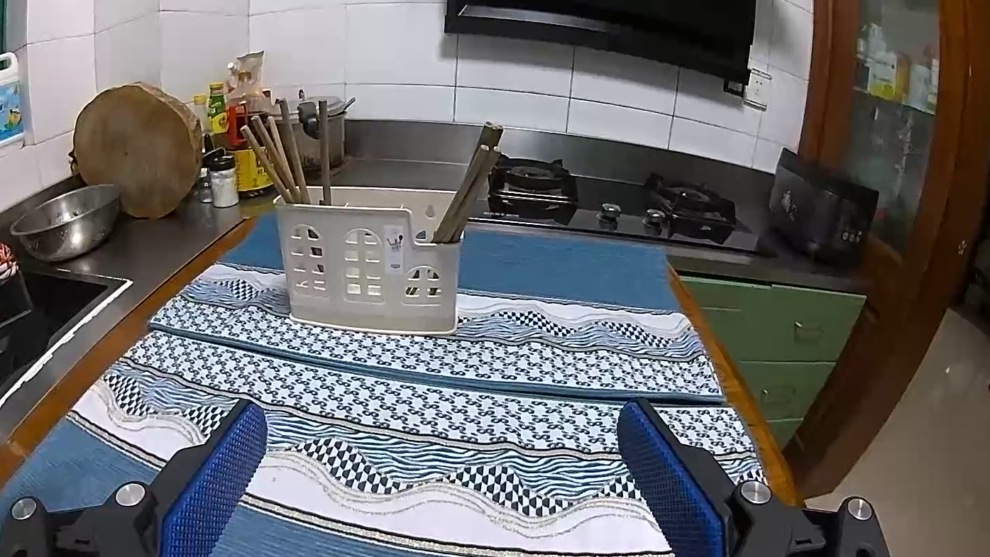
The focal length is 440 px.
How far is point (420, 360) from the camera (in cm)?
43.3
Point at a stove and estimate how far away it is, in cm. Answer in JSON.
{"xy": [532, 193], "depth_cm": 96.7}
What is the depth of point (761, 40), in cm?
92.2
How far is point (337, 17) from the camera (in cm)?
108.6
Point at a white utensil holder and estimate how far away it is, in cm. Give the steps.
Pixel: (363, 263)
Endpoints: (283, 256), (458, 263)
Apparent span = √((458 - 283)² + (263 - 256)²) = 175 px
Real span ≈ 18.6 cm
Distance = focal length · real span / apparent span = 440 · 18.6 / 175 = 46.8 cm
